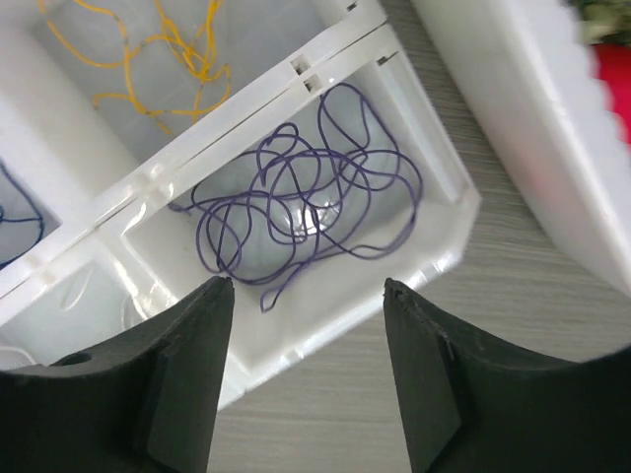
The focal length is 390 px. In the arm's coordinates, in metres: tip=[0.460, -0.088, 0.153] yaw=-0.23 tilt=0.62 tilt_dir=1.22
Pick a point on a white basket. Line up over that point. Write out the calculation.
White basket: pixel (520, 64)
Going straight down, the gripper lands at: (293, 217)
Offset right in the picture ≈ 0.059 m
Offset up in the picture ≈ 0.076 m
Picture right, in the arm's axes = (cos(yaw), sin(yaw)) = (cos(-0.23), sin(-0.23)) = (0.974, -0.228)
Picture up, in the arm's axes = (-sin(yaw), cos(yaw)) = (0.228, 0.974)
Move = offset right × picture right + offset up × picture up = 0.059 × (0.974, -0.228) + 0.076 × (0.228, 0.974) = (0.075, 0.061) m
New position = tip + move = (0.460, -0.088) + (0.075, 0.061) = (0.535, -0.027) m
Distance to move = √(0.075² + 0.061²) = 0.097 m
Lined up before moving (within 0.02 m)? 0.097 ≥ 0.02, so no
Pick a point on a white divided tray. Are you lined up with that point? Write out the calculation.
White divided tray: pixel (89, 158)
Going straight down, the gripper lands at: (293, 217)
Offset right in the picture ≈ -0.106 m
Offset up in the picture ≈ 0.045 m
Picture right, in the arm's axes = (cos(yaw), sin(yaw)) = (cos(-0.23), sin(-0.23)) = (0.974, -0.228)
Picture up, in the arm's axes = (-sin(yaw), cos(yaw)) = (0.228, 0.974)
Move = offset right × picture right + offset up × picture up = -0.106 × (0.974, -0.228) + 0.045 × (0.228, 0.974) = (-0.093, 0.068) m
New position = tip + move = (0.460, -0.088) + (-0.093, 0.068) = (0.367, -0.020) m
Distance to move = √((-0.093)² + 0.068²) = 0.115 m
Lined up (within 0.02 m)? 0.115 ≥ 0.02, so no
